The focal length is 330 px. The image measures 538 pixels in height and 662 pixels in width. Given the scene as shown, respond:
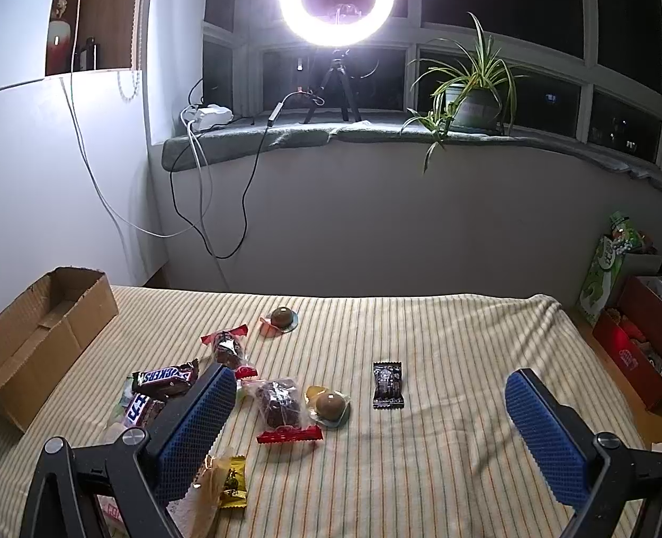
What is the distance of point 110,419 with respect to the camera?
0.254 meters

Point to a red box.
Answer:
[658, 344]

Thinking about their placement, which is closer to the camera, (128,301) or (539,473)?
(539,473)

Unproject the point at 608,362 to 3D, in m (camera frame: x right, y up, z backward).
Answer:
(0.688, -0.237, -0.573)

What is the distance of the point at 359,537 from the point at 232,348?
215 mm

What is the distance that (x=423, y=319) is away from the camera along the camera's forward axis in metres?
0.383

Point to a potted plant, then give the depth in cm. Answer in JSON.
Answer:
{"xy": [472, 95], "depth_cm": 54.7}

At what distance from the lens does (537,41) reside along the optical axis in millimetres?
993

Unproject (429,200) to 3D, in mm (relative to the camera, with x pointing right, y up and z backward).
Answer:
(214, 153, -683)

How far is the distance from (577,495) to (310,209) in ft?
2.329

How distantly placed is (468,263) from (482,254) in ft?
0.131

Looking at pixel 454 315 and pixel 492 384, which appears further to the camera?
pixel 454 315

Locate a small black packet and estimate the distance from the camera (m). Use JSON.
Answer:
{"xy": [388, 384], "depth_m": 0.292}

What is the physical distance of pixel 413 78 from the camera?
118.3 cm

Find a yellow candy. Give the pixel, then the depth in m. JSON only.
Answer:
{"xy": [232, 482], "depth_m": 0.208}

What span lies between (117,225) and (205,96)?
25.56 inches

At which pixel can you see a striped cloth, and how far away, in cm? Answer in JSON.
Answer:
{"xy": [419, 472], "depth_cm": 21.4}

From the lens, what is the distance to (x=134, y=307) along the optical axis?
428 mm

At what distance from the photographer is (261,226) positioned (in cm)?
75.5

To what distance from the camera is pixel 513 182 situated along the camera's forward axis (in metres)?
0.635

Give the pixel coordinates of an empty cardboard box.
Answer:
(43, 334)

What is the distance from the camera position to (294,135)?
0.651 m

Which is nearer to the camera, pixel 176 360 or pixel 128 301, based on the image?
pixel 176 360
